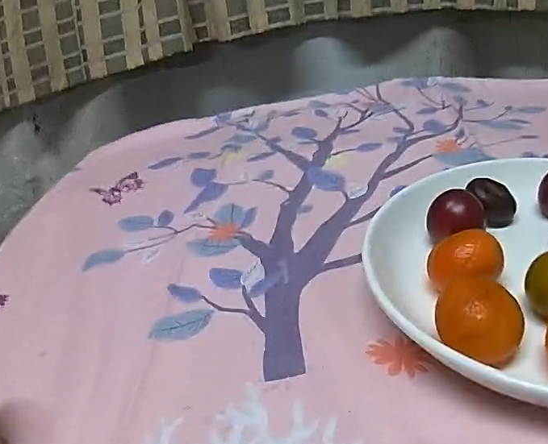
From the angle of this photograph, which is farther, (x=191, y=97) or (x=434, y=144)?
(x=191, y=97)

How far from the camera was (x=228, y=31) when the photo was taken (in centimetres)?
91.4

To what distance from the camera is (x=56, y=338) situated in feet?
1.071

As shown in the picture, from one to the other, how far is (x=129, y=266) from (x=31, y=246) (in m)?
0.156

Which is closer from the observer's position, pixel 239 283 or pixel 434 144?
pixel 239 283

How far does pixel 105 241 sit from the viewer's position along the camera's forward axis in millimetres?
438

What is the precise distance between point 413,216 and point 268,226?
119mm

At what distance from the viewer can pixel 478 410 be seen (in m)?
0.195

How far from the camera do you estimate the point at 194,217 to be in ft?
1.433

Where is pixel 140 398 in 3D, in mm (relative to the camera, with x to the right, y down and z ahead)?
(-78, 92, 257)

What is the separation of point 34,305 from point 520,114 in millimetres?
548

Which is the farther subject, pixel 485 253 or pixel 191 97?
pixel 191 97

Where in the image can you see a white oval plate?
(411, 292)

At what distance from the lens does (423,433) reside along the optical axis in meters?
0.194

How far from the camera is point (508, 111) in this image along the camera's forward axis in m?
0.551

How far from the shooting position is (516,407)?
0.626 ft

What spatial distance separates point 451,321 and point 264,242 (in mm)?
191

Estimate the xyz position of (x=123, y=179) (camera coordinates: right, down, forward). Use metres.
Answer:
(-0.178, -0.055, 0.565)
